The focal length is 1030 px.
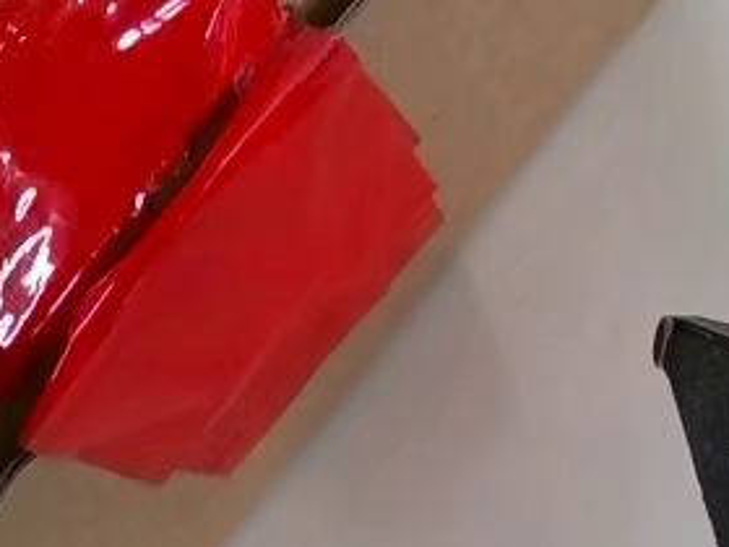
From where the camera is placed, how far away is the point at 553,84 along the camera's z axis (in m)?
0.13

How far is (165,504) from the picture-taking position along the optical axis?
0.381ft

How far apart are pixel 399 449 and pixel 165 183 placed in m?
0.06

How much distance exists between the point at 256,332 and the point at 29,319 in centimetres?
2.4

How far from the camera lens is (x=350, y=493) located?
0.14 m

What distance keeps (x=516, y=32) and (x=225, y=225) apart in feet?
0.14

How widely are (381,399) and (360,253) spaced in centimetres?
3.4

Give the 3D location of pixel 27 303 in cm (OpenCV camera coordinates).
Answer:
(-3.0, 0.3, 9.0)

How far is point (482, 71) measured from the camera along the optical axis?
0.11 metres

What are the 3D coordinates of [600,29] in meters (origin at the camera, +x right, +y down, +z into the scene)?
(0.029, -0.030, 0.129)

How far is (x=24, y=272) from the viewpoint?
0.09m

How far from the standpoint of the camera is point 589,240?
13.2cm

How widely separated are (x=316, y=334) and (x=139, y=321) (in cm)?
2.7

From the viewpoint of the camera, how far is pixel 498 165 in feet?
0.43

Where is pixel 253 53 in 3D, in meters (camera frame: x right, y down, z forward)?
(-0.009, -0.019, 0.086)

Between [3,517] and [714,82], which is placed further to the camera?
[714,82]

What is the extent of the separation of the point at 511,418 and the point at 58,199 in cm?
6.5

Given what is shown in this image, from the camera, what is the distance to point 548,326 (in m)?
0.13

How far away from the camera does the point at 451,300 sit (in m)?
0.14
